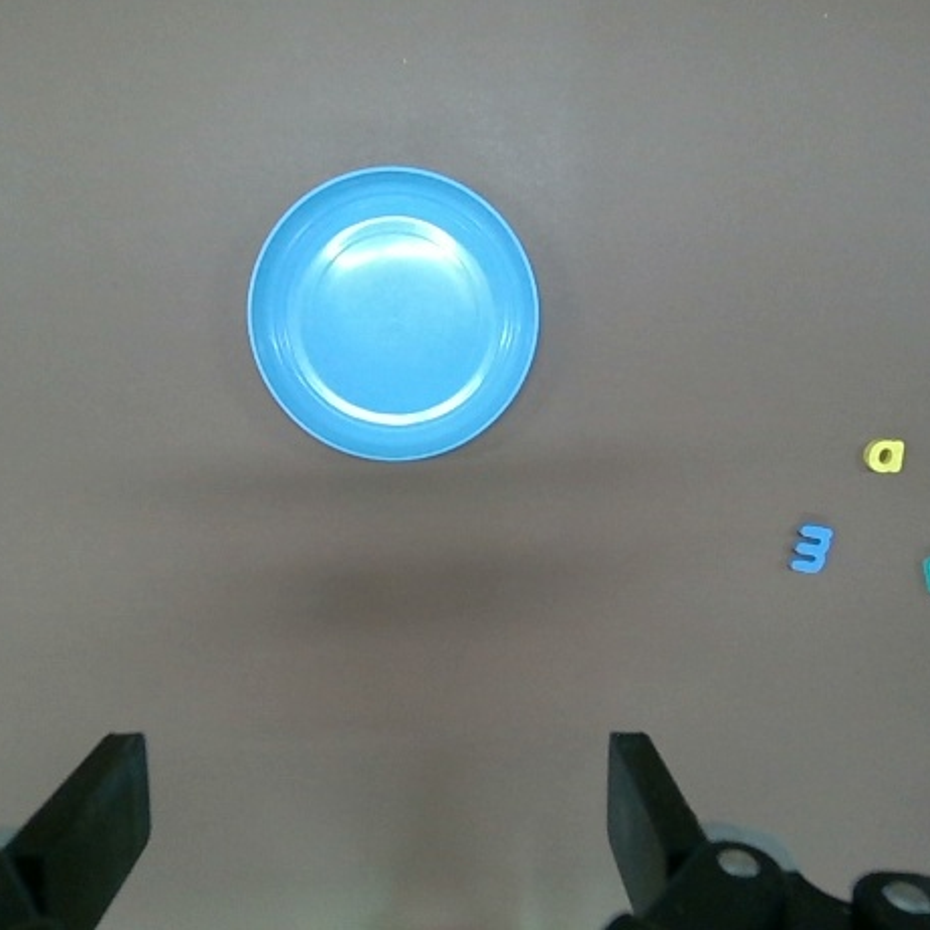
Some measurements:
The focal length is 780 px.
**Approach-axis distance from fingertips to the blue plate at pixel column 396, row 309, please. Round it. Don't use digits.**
sixteen inches

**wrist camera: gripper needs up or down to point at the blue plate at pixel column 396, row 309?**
up

